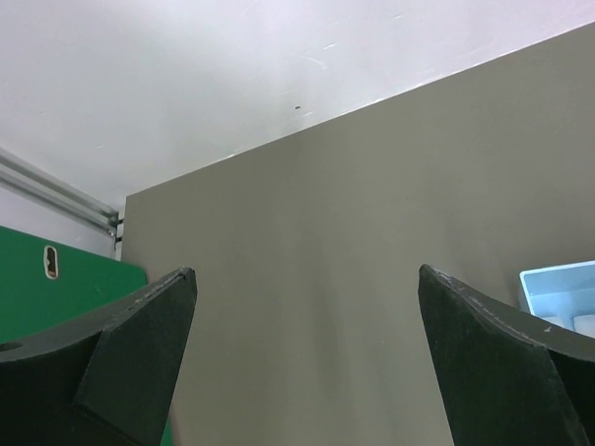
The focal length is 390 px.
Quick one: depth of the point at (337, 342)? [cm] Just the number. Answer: 36.4
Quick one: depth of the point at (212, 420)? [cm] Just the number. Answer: 38.1
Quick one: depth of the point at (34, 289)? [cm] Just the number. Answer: 34.8
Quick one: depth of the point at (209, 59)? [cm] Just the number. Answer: 38.3
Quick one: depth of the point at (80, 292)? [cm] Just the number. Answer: 38.8
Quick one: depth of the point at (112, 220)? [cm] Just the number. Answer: 58.3
